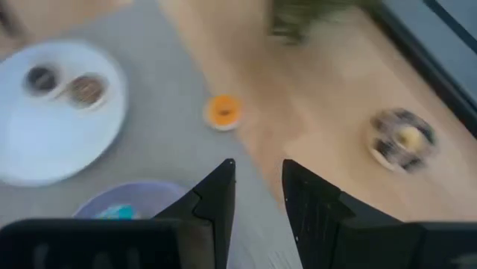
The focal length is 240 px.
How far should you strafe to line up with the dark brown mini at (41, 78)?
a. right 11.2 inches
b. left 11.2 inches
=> b
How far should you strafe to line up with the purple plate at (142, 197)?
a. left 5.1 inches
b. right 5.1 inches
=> a
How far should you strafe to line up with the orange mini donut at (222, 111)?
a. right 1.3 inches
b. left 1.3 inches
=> b
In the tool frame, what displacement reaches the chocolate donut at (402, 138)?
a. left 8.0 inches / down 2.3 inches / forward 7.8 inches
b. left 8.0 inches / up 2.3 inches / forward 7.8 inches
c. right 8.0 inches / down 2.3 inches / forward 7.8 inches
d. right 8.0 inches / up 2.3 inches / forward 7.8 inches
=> c
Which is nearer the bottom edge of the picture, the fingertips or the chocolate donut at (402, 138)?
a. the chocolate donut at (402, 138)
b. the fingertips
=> b
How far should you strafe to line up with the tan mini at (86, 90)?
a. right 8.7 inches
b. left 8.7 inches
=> b
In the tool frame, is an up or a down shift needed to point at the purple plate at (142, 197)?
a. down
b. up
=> a
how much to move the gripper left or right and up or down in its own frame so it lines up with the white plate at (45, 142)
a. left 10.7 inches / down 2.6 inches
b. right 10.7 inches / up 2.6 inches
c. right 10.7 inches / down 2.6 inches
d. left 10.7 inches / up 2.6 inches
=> a
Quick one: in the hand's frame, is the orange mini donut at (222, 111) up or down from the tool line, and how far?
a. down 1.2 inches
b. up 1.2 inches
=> a
